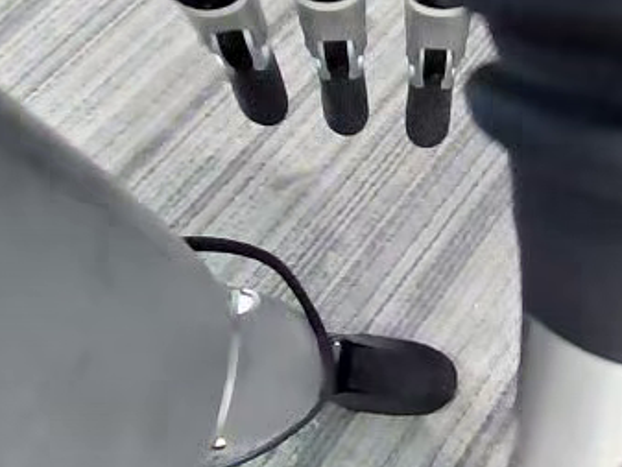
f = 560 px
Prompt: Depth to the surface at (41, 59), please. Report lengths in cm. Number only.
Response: 60.1

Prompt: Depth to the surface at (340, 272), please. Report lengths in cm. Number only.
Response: 52.8

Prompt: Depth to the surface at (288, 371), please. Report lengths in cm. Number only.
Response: 31.8

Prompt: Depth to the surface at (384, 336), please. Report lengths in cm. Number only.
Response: 48.8

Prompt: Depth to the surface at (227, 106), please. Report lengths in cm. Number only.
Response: 58.0

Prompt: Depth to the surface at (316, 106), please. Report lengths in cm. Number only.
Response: 57.7

